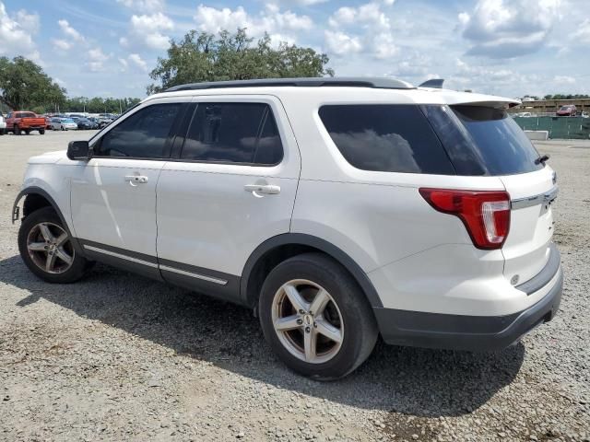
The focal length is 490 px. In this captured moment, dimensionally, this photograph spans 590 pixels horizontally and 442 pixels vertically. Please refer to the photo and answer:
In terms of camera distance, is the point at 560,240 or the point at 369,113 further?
the point at 560,240

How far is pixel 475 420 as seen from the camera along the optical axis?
2.78 m

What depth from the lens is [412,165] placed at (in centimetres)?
272

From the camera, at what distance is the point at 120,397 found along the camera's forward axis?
298 centimetres

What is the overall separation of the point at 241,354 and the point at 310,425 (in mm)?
931

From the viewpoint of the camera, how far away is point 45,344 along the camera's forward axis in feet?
11.9

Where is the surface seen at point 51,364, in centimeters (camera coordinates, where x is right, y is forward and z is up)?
(-166, 336, -98)

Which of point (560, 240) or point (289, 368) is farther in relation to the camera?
point (560, 240)

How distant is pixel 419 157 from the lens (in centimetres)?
271

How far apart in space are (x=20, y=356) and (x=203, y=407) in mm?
1497

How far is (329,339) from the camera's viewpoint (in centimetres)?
312

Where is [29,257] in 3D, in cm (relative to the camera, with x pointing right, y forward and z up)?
(-261, 486, -36)

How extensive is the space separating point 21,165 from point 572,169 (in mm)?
17295

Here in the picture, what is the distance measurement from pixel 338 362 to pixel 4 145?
90.3 ft

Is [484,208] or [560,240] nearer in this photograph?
[484,208]

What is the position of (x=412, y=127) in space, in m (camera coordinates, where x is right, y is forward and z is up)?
(0.66, 2.77, 0.53)

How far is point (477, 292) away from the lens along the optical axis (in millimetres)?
2561

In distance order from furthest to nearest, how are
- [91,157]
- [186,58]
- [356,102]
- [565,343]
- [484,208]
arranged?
[186,58] > [91,157] > [565,343] > [356,102] > [484,208]

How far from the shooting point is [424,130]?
8.94 feet

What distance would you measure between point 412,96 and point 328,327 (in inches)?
57.3

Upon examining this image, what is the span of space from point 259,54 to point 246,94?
141ft

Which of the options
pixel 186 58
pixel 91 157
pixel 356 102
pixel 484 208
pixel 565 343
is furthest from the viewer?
pixel 186 58

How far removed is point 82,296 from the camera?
4566 millimetres
